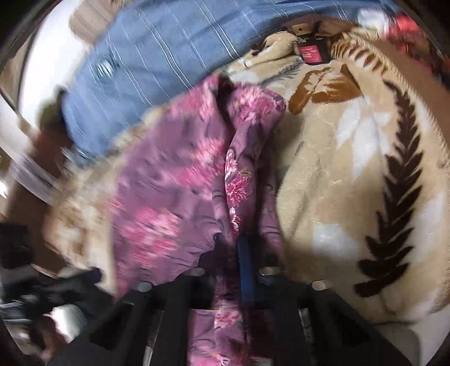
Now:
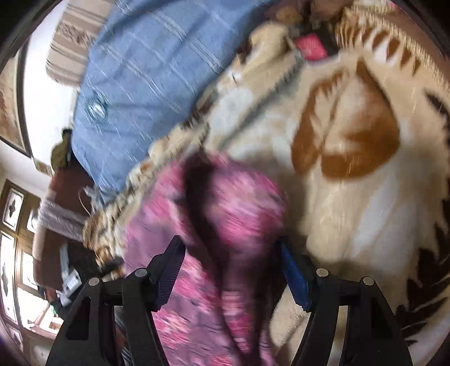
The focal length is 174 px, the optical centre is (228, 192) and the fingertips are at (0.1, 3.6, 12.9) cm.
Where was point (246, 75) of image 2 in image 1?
[256, 63]
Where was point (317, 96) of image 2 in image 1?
[311, 75]
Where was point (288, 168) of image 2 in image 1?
[286, 111]
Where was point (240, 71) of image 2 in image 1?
[251, 60]
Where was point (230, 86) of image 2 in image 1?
[240, 69]
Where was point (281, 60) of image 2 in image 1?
[285, 59]
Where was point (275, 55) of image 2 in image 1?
[282, 54]
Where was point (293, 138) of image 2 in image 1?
[290, 98]
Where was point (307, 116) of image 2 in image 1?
[302, 86]
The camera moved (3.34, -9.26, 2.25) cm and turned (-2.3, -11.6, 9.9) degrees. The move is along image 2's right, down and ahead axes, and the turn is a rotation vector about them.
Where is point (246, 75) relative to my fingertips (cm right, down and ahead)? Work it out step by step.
Match in image 1: (256, 63)
Lens distortion: too large to triangulate
Depth by eye ≈ 23.0 cm
Right of the camera ≈ 2.9 cm
Down from the camera ≈ -18.6 cm
Offset = (right, down, depth) - fingertips = (2.9, -18.6, 23.0) - (0.1, 3.6, 12.9) = (2.8, -22.2, 10.1) cm
Between the fingers? no
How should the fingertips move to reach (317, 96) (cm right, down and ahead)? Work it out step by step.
Match in image 1: (311, 75)
Lens distortion: too large to triangulate
Depth by eye ≈ 11.5 cm
Right of the camera ≈ 7.5 cm
Down from the camera ≈ -8.0 cm
Offset = (right, down, depth) - fingertips = (7.5, -8.0, 11.5) - (0.1, 3.6, 12.9) = (7.4, -11.6, -1.4) cm
Between the fingers? no
